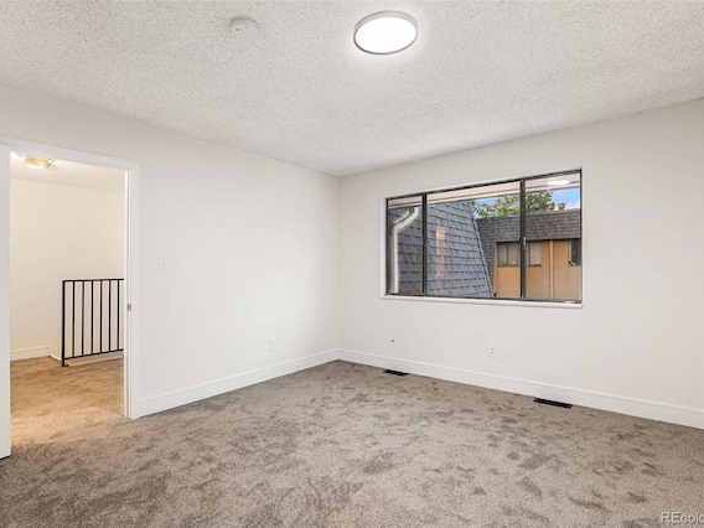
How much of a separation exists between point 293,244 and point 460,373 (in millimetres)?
2365

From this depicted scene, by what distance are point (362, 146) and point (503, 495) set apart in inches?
124

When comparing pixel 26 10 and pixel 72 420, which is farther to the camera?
pixel 72 420

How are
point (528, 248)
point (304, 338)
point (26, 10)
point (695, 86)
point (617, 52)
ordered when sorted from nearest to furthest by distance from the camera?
1. point (26, 10)
2. point (617, 52)
3. point (695, 86)
4. point (528, 248)
5. point (304, 338)

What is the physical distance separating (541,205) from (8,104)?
14.4 feet

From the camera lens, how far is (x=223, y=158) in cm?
395

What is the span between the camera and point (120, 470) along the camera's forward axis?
2.36m

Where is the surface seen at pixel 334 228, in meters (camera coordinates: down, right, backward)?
(-0.47, -0.24, -5.31)

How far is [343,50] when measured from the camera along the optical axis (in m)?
2.25

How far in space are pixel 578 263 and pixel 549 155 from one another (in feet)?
3.43

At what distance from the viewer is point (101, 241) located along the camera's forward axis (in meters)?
6.10

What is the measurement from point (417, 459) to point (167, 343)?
231 cm

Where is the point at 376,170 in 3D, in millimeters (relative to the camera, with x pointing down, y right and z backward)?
(-1172, 299, -4971)

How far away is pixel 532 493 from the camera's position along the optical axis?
2131 mm

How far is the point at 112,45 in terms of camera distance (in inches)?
85.9

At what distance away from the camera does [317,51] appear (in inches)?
89.2

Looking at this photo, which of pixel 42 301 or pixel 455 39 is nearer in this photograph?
pixel 455 39

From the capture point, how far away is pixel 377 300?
4949 mm

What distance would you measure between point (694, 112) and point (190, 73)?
3.63m

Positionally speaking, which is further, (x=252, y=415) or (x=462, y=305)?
(x=462, y=305)

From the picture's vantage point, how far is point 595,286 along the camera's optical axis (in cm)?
343

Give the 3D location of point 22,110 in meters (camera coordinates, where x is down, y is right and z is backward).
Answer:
(-1.06, -2.28, -2.70)

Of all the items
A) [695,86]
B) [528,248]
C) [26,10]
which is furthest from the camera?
[528,248]
